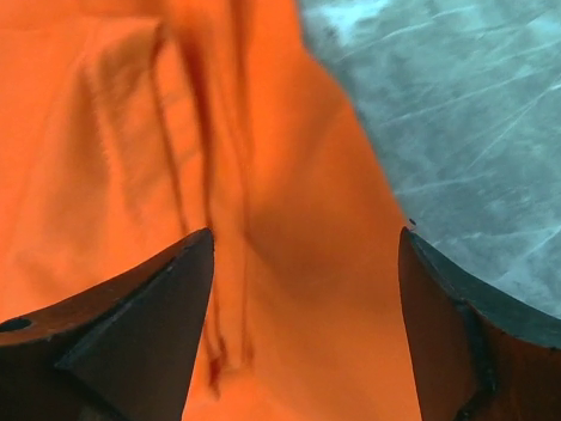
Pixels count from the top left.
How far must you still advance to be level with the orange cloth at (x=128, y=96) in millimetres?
Roughly 38 mm

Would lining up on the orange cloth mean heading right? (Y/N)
N

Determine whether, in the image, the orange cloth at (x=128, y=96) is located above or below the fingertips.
Above

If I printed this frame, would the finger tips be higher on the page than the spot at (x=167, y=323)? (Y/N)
Y

